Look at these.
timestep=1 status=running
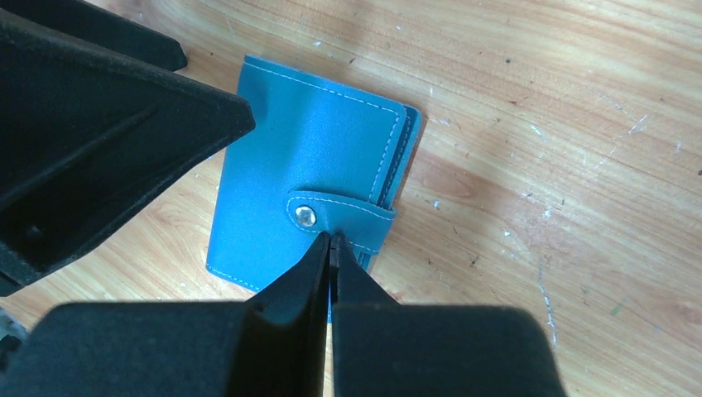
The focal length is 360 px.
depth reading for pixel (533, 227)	5.3 inches
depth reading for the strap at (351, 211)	5.9 inches
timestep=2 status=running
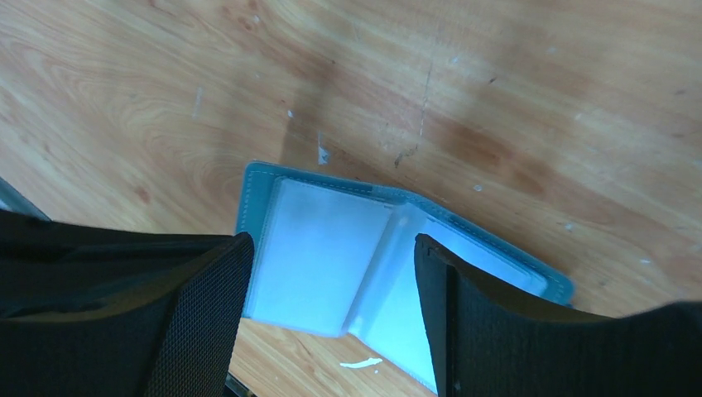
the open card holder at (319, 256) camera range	7.1 inches
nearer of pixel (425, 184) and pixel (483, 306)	pixel (483, 306)
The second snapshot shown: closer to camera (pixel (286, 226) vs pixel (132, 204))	pixel (286, 226)
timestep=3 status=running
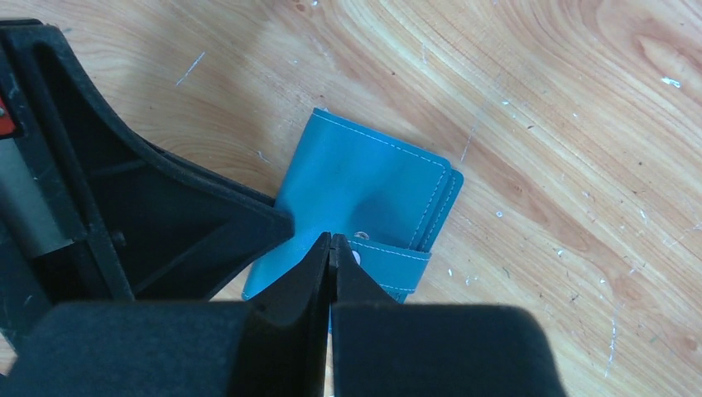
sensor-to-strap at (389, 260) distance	6.7 inches
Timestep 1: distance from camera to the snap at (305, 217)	6.1 inches
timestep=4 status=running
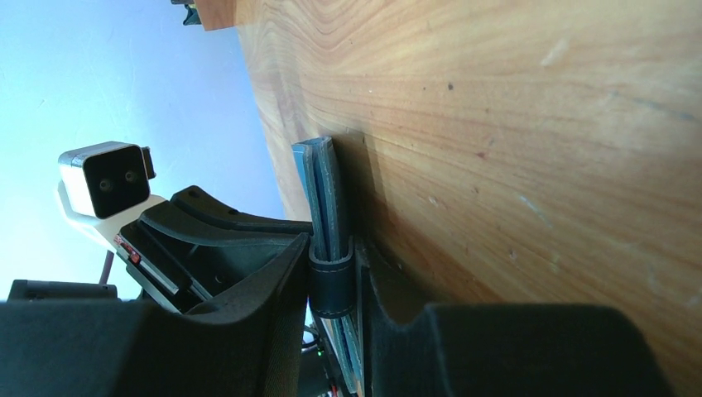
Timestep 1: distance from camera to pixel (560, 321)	5.4 inches
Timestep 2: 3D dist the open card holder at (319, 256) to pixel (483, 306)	4.5 inches
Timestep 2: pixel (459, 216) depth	6.6 inches
